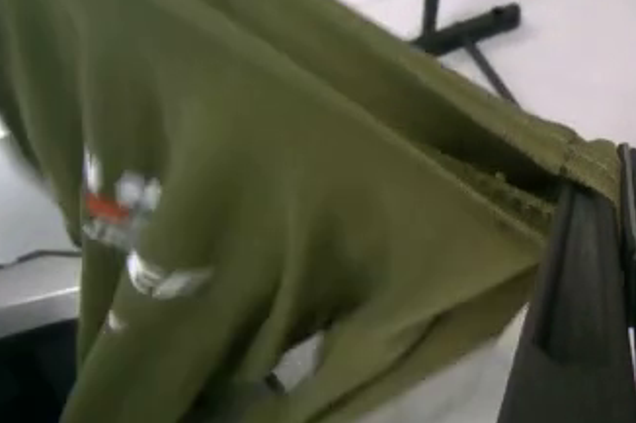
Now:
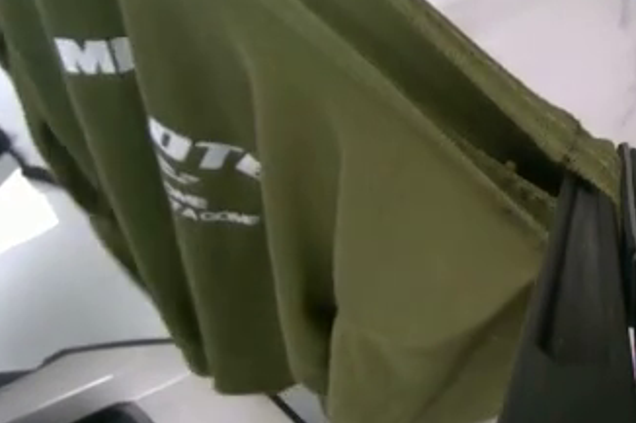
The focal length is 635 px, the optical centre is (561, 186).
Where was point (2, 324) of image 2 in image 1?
out of view
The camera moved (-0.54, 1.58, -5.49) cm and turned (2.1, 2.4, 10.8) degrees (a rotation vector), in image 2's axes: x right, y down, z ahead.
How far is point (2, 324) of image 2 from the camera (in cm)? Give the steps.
Same point in image 1: out of view, so can't triangulate
Depth by eye ~ 88.9 cm
